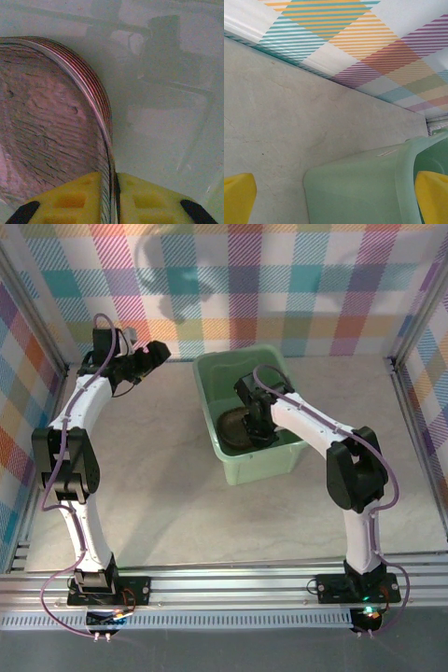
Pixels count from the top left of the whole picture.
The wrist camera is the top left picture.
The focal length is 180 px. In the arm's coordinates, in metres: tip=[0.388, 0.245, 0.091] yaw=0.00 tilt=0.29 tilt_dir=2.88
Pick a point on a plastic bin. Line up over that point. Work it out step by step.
Plastic bin: pixel (183, 93)
Spot straight below the gripper: (131, 122)
Offset right in the image ≈ 0.038 m
Offset up in the image ≈ 0.028 m
Image right, in the arm's axes = (cos(yaw), sin(yaw)) = (cos(0.00), sin(0.00)) = (1.000, 0.000)
Image up, in the arm's axes = (-sin(yaw), cos(yaw)) = (0.000, 1.000)
Move = offset right × image right + offset up × image up = 0.038 × (1.000, 0.000) + 0.028 × (0.000, 1.000) = (0.038, 0.028) m
New position = tip + move = (0.388, 0.245) + (0.038, 0.028) = (0.426, 0.273) m
Length of the move = √(0.038² + 0.028²) = 0.047 m
Lined up already (within 0.02 m)? 0.047 ≥ 0.02, so no
